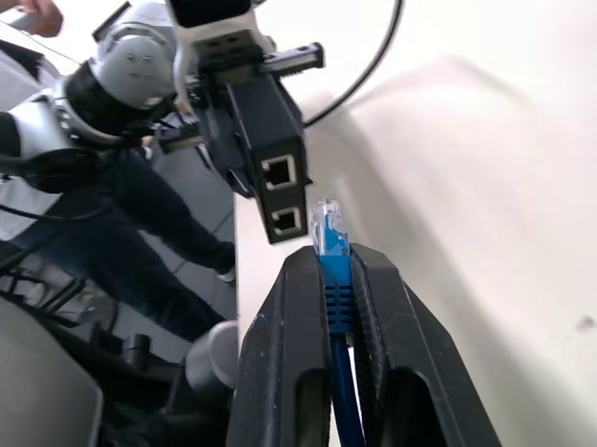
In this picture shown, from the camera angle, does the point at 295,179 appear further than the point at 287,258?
Yes

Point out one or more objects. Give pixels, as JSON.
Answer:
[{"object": "blue Ethernet cable", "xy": [332, 279]}]

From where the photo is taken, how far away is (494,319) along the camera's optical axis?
0.179 m

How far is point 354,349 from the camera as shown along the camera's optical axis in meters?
0.079

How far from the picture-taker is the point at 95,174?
295 millimetres

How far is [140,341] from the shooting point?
0.568 m

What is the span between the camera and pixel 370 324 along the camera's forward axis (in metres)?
0.066

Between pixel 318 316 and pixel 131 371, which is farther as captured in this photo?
pixel 131 371

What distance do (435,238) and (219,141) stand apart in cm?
14.2

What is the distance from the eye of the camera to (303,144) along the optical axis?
12.5 cm

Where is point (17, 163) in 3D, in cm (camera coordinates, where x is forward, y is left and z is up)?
(26.2, 19.8, 4.3)

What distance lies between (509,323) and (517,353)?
0.047ft

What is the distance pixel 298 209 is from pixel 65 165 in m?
0.222

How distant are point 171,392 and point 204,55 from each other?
37.9cm

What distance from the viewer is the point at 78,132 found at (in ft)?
0.896

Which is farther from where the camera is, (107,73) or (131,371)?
(131,371)

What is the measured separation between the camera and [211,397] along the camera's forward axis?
39.5cm

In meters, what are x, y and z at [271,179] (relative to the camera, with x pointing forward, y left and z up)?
(0.132, 0.007, 0.016)
